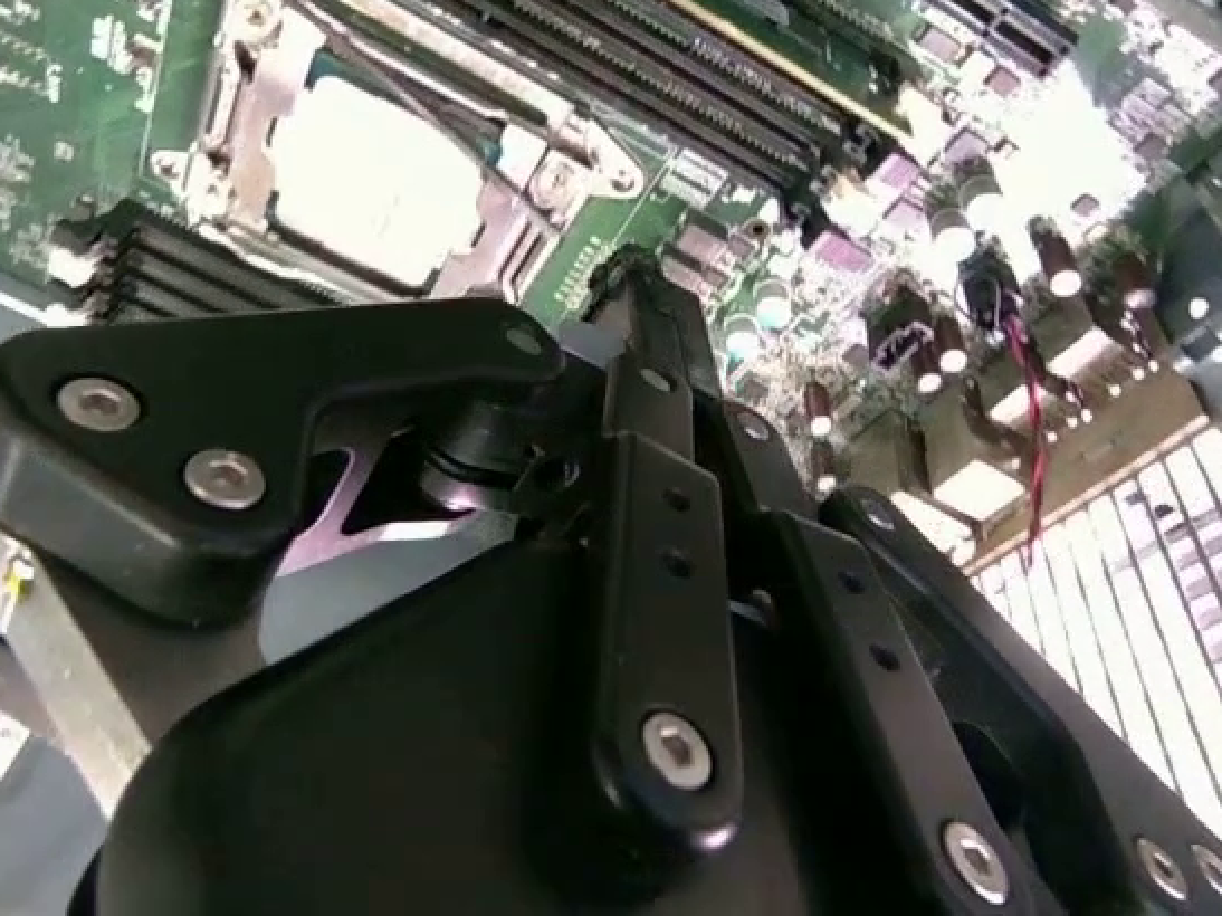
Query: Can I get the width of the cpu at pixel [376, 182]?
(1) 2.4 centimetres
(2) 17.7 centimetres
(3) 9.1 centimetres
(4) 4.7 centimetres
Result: 4
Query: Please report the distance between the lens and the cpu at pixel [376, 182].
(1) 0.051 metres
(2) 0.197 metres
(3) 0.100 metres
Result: 2
